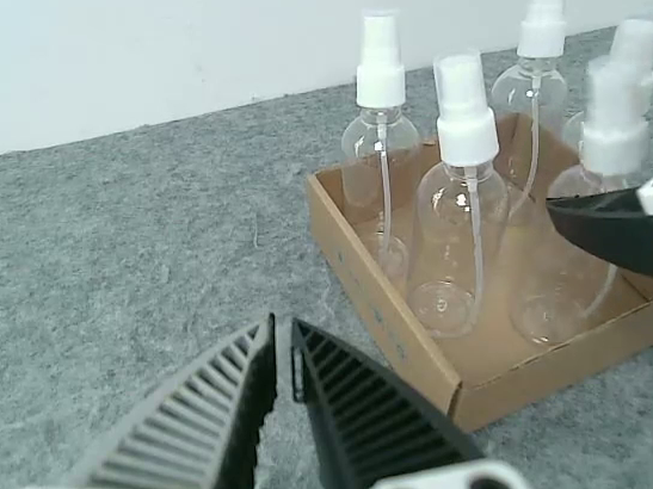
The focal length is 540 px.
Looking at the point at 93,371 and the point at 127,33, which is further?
the point at 127,33

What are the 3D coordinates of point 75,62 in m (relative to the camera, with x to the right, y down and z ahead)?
(-0.191, -0.139, 0.415)

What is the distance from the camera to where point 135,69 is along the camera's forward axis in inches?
17.04

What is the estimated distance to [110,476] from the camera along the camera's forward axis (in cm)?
8.0

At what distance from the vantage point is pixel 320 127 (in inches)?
16.26

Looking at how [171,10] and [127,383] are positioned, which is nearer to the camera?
[127,383]

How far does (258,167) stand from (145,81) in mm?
141

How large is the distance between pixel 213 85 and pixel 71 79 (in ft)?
0.359

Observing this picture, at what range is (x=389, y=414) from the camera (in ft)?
0.312

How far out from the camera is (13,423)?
0.839 feet

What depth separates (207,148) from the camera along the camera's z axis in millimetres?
396

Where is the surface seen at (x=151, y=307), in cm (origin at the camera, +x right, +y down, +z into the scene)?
(-9.7, 3.5, 29.9)

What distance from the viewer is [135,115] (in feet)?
1.504

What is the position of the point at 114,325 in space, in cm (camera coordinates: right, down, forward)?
(-11.4, 4.3, 29.2)

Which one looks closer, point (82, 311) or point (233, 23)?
point (82, 311)

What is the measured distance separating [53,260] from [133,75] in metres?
0.182

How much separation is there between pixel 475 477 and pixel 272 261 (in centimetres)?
25.0

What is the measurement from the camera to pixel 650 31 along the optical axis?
206mm

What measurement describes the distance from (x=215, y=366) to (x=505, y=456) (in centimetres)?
16.9

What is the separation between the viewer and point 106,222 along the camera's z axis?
0.347 metres

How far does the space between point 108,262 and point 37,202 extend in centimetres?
8.6
